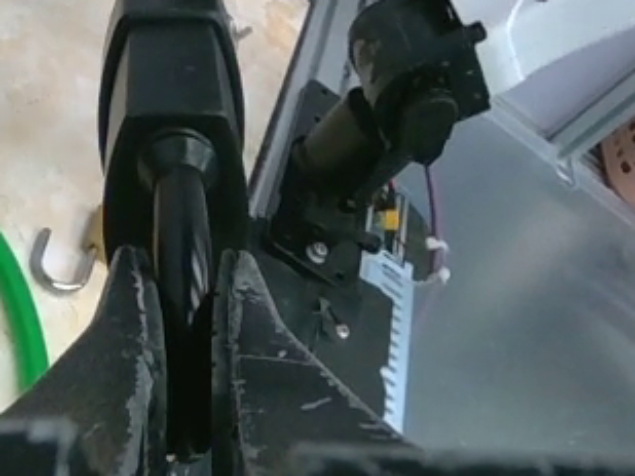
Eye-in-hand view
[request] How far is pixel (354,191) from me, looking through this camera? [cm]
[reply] 58.9 cm
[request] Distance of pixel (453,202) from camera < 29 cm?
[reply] no
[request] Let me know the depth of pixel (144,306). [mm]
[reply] 113 mm
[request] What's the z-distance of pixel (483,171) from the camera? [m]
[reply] 0.798 m
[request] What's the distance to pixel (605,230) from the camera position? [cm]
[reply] 87.9 cm
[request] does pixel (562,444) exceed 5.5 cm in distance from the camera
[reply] no
